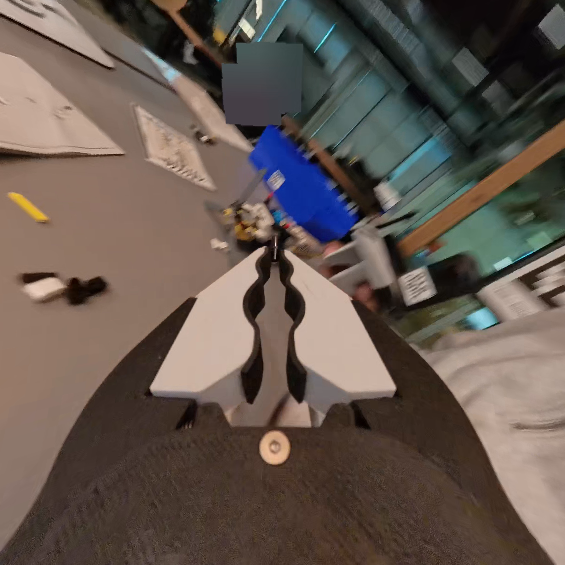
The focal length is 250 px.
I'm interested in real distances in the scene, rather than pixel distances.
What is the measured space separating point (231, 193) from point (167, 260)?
252mm

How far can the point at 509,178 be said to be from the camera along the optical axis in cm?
233.1

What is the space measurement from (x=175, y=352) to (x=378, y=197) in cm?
185.7

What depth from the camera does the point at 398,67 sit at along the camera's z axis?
4731 millimetres

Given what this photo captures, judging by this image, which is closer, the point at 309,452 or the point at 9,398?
the point at 309,452

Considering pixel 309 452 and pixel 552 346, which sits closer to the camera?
pixel 309 452

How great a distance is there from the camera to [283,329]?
0.301 metres

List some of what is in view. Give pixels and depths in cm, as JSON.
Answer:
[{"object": "blue bin", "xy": [301, 195], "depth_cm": 57.4}, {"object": "open instruction book", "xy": [25, 113], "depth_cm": 20.9}, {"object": "part-built lego model", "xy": [250, 221], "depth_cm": 31.8}, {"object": "grey table", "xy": [107, 234], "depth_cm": 20.0}, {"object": "yellow axle", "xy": [27, 206], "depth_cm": 16.1}, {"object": "sticker sheet", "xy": [173, 149], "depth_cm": 38.0}]

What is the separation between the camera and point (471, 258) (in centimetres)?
27.5

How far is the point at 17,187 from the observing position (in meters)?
0.169

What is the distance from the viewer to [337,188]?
182.1 cm

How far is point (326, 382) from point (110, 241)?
20.5 centimetres

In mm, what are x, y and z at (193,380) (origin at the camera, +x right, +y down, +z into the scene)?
(-24, 26, 67)

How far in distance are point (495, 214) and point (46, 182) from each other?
6105mm

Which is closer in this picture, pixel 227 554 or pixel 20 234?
pixel 227 554

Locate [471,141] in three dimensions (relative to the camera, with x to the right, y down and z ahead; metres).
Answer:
(3.327, -2.479, 4.452)

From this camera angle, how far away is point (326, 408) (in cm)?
7.2

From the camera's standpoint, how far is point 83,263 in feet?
0.560
